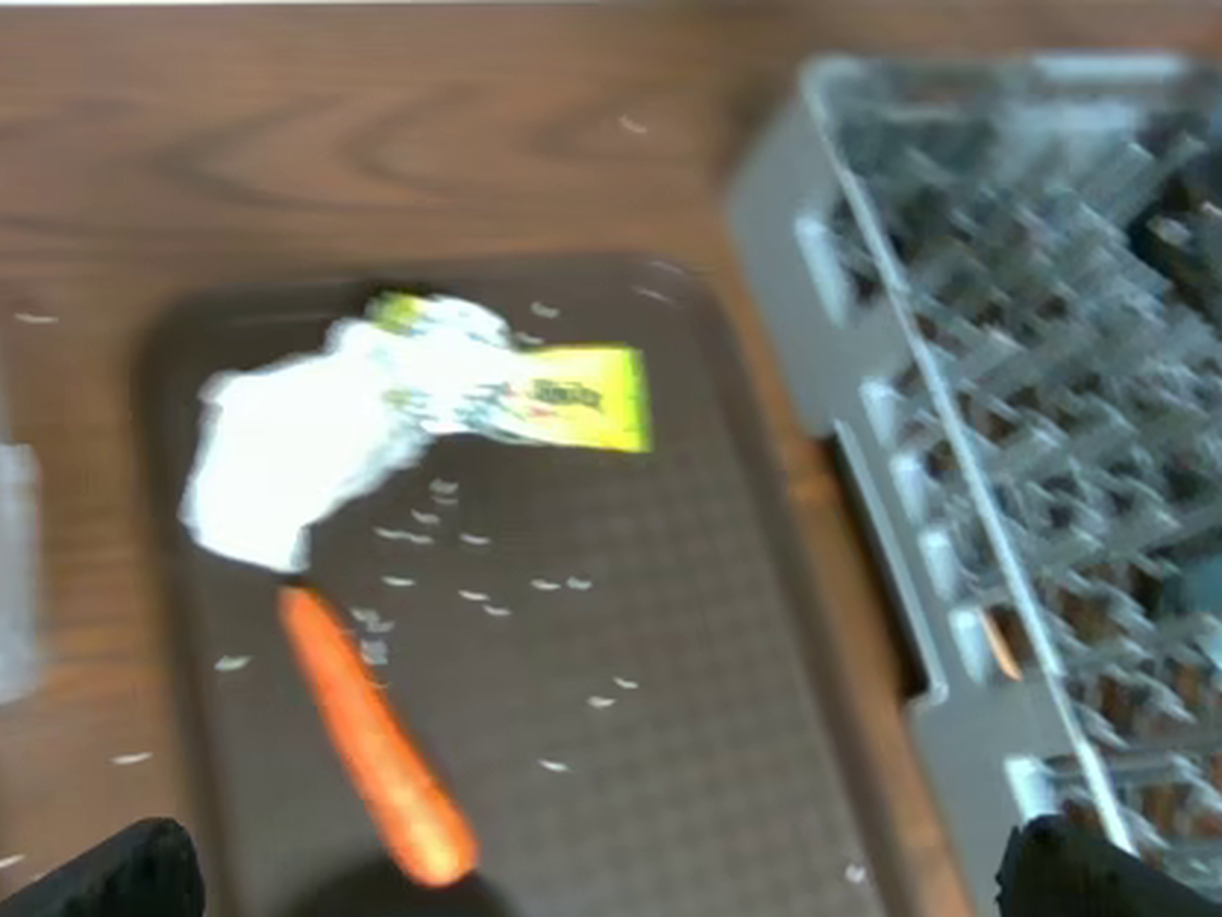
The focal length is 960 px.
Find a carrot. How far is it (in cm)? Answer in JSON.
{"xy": [418, 821], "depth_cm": 37.5}
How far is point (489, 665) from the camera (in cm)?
42.9
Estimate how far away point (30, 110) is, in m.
0.46
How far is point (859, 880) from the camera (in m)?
0.45
